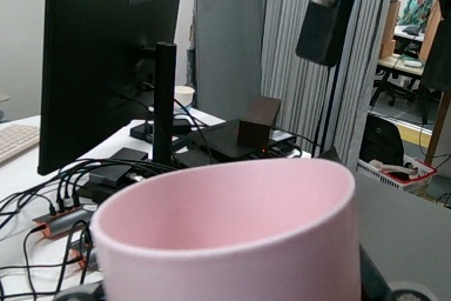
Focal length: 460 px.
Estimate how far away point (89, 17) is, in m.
0.738
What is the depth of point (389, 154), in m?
2.763
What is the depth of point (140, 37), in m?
0.935
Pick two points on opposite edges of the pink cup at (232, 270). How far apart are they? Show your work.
Physical size ≈ 5.8 cm
Edge pixels: (104, 275), (359, 266)
Apparent size = √((359 - 104)² + (275 - 266)²) = 255 px
